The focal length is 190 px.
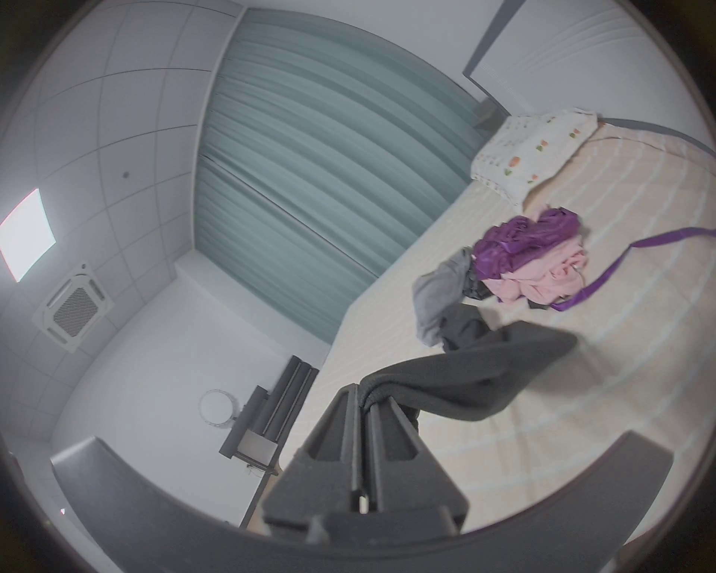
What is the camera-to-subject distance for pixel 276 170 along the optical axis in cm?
155.6

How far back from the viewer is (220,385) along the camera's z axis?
2173mm

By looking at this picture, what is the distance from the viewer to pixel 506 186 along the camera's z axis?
0.51 metres

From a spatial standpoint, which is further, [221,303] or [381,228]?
[221,303]

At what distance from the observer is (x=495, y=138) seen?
70.2 cm

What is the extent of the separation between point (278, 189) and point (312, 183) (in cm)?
39.1

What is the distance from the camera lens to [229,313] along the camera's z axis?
8.399 ft

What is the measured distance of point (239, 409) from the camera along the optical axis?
2.14m

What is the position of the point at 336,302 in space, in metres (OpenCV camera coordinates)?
(-0.266, 0.199, 2.408)

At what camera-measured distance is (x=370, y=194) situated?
1.50 m

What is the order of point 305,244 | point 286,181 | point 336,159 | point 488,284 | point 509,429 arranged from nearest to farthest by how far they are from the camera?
point 509,429 < point 488,284 < point 336,159 < point 286,181 < point 305,244

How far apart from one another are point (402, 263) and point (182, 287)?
134.56 inches

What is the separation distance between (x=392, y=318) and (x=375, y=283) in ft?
2.42

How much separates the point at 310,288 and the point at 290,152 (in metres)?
1.53

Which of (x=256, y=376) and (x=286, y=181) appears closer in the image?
(x=286, y=181)

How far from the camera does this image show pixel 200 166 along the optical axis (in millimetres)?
1681

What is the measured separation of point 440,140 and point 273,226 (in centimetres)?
177.6

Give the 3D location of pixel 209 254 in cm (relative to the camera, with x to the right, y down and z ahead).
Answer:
(-238.0, -52.2, 260.8)

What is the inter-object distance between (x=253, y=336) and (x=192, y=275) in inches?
53.07

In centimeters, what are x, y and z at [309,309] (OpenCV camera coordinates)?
(-67.3, 31.5, 265.0)

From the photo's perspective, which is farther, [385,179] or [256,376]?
[256,376]

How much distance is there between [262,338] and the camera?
2670mm

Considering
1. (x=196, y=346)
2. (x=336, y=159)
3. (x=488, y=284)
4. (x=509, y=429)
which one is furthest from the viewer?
(x=196, y=346)
